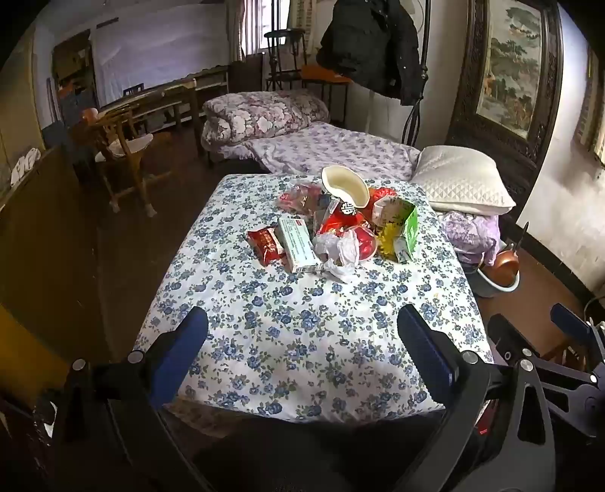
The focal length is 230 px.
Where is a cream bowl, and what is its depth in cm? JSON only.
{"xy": [346, 186], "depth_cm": 36.7}
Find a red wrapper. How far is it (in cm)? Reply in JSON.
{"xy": [267, 244], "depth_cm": 33.5}
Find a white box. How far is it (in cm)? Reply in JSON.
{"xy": [301, 244], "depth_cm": 33.2}
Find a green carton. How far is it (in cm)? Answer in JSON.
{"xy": [407, 227], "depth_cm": 29.7}
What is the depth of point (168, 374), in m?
0.07
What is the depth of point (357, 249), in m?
0.29
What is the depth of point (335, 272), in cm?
29.0
